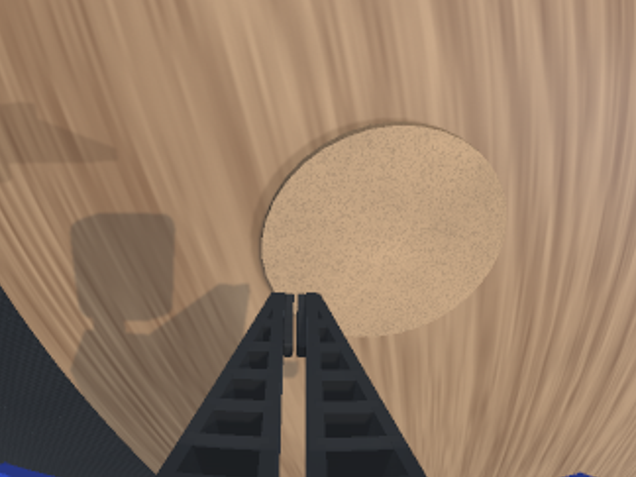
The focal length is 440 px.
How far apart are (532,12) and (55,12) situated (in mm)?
164

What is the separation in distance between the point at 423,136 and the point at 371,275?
62 mm

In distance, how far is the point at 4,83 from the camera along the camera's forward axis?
124 mm

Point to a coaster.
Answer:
(385, 226)

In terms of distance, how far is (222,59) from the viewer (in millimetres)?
132

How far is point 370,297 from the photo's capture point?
19.0 cm

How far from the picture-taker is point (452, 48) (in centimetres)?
13.7

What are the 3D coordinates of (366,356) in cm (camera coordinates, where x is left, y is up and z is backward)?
(-2.4, -5.9, -21.8)

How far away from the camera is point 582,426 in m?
0.313

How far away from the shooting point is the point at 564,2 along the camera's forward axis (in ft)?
0.422

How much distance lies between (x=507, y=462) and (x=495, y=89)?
318mm

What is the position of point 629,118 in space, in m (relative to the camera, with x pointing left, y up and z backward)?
(-0.137, 0.050, -0.157)

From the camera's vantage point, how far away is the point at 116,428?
9.54 inches

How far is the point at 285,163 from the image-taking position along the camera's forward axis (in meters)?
0.155
